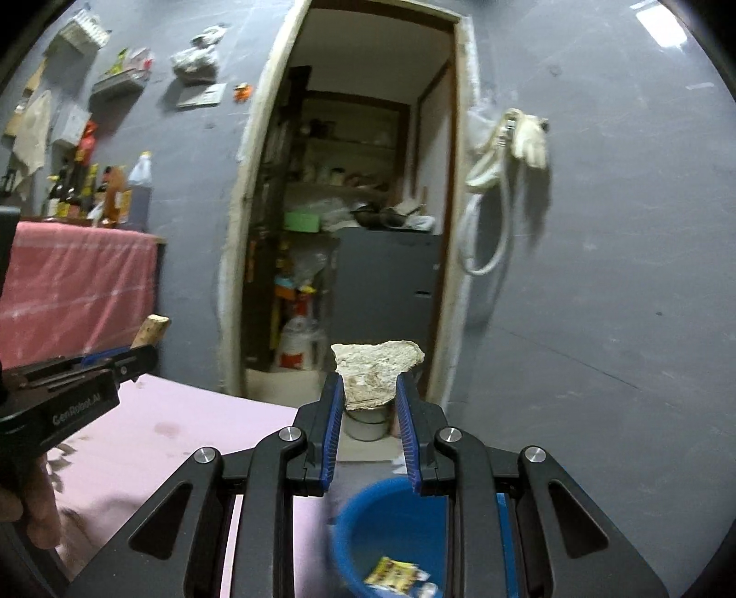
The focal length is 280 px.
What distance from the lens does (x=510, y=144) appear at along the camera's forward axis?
0.65m

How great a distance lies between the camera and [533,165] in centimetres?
55.4

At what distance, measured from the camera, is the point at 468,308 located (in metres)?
0.89

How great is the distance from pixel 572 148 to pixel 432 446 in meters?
0.79

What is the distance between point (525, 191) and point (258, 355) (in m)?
1.57

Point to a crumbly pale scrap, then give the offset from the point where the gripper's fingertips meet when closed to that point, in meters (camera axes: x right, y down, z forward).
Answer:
(375,370), offset (0.004, -0.004, 0.012)

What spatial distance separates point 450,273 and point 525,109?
0.64 m

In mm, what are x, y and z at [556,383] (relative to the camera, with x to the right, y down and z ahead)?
(460, 186, 549)

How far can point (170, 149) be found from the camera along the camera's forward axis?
2.111 feet

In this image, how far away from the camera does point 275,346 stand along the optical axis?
5.679ft

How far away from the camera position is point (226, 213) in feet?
2.39

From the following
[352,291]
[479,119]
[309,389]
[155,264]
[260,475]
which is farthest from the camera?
[309,389]

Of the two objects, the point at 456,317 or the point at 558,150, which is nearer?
the point at 558,150

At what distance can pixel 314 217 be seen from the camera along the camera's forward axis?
1.86 meters

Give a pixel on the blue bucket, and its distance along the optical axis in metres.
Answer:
(391, 529), 0.336 metres

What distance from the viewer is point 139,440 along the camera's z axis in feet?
0.74

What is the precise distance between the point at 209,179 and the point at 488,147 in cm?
84.8

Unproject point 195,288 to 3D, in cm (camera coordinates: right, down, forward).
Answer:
(-51.1, -5.5, 74.0)

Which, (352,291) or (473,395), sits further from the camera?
(352,291)
